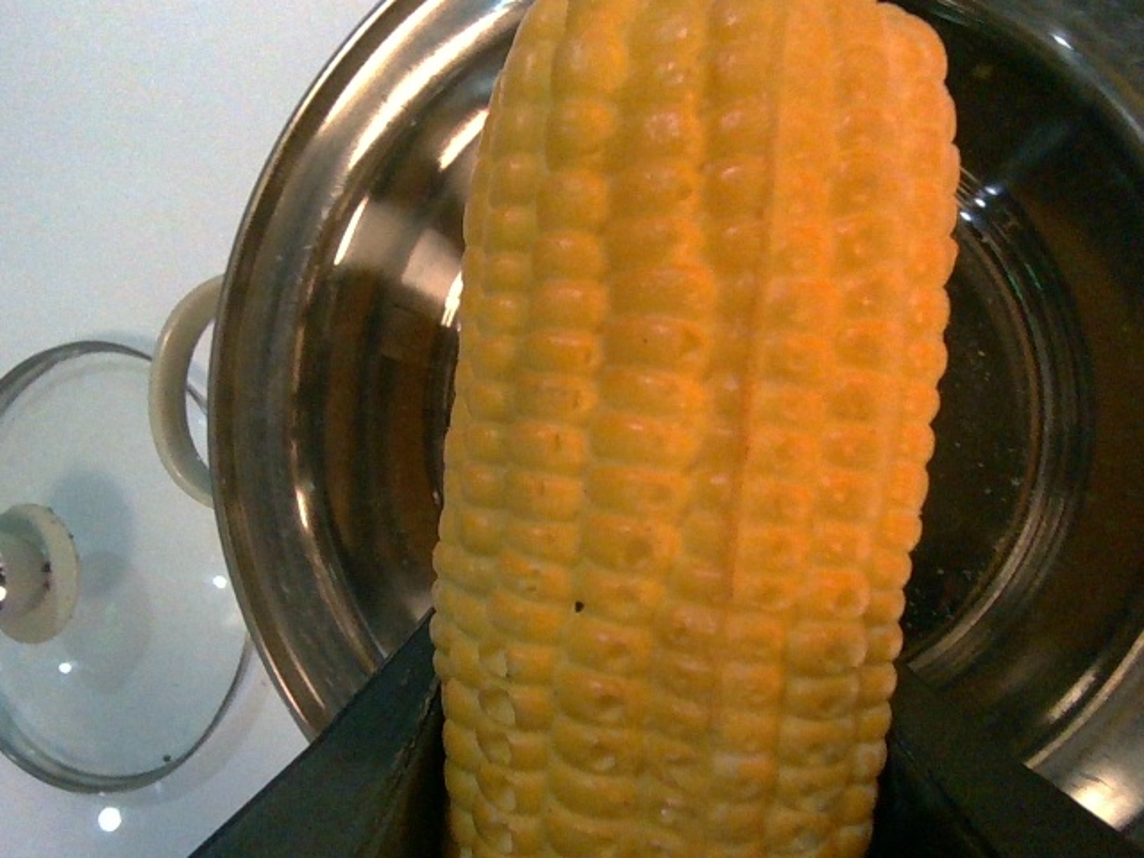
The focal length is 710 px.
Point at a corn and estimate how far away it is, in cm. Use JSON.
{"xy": [689, 449], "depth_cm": 6.0}
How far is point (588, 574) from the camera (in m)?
0.06
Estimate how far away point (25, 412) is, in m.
0.39
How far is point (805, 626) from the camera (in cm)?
6.1
